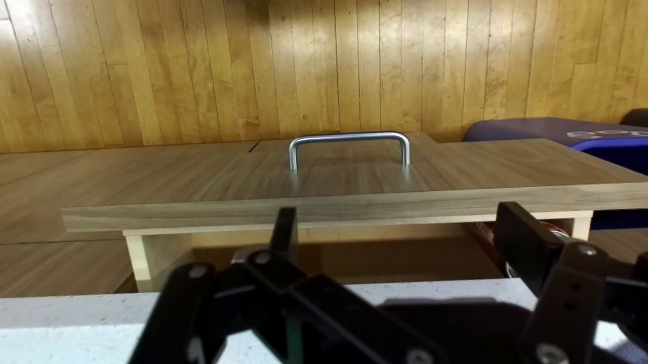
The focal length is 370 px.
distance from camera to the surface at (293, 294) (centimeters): 9.2
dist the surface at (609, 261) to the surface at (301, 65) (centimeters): 97.6
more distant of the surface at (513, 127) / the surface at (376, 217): surface at (513, 127)
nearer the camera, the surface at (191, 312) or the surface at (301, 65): surface at (191, 312)
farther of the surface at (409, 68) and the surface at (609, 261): surface at (409, 68)
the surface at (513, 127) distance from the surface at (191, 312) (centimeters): 96.9
